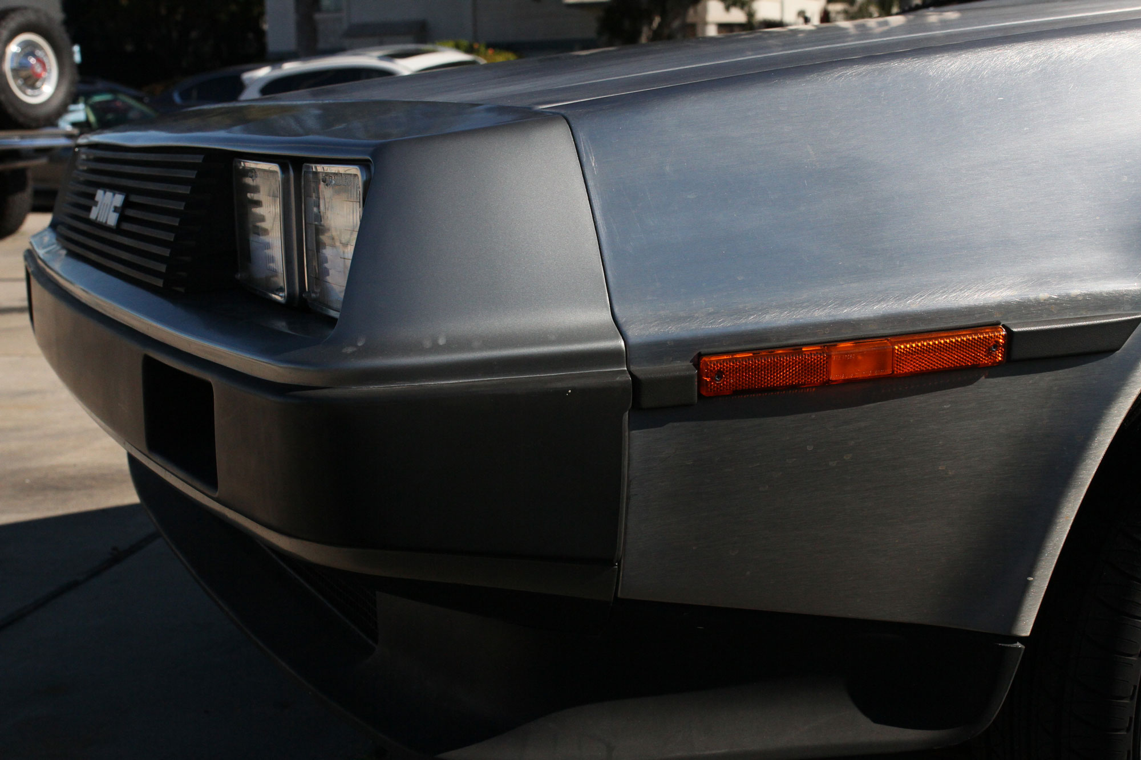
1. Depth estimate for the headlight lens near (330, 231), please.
1.84 metres
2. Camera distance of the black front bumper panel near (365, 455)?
1.68 metres
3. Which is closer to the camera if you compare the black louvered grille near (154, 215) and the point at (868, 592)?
the point at (868, 592)
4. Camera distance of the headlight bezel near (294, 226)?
1.89 metres
